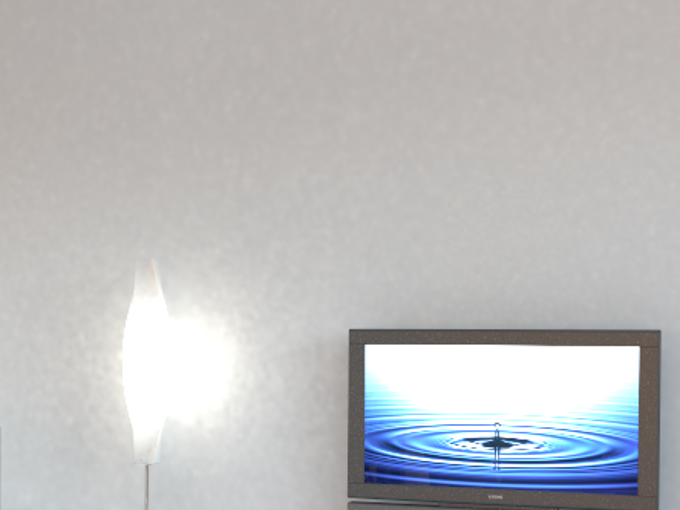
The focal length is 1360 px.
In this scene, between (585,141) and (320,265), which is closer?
(585,141)

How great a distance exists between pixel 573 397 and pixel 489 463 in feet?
1.51

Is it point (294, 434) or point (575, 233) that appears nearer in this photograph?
point (575, 233)

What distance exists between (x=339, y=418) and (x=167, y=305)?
3.43 feet

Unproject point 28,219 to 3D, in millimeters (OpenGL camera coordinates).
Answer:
(-1582, 175, -6949)

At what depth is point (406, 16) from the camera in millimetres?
6288

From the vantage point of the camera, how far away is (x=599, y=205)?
591cm

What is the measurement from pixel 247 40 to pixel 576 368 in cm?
226

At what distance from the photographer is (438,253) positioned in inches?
242

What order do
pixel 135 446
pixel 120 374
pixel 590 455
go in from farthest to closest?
pixel 120 374
pixel 135 446
pixel 590 455

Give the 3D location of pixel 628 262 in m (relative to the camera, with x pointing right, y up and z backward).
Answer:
(1.24, -0.03, -5.84)

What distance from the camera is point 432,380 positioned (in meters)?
5.87

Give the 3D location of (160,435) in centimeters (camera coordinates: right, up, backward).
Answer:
(-83, -84, -625)

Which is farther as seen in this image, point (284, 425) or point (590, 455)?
point (284, 425)

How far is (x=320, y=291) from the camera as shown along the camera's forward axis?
20.8 ft

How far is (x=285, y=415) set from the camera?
251 inches

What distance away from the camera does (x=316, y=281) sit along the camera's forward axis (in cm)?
636

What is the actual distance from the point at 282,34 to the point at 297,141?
20.2 inches

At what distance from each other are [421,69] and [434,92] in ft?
0.40

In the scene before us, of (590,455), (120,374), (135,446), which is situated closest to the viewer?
(590,455)

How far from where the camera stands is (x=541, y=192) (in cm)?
600

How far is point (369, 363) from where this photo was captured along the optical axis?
19.6ft

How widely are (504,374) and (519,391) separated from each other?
0.10 m
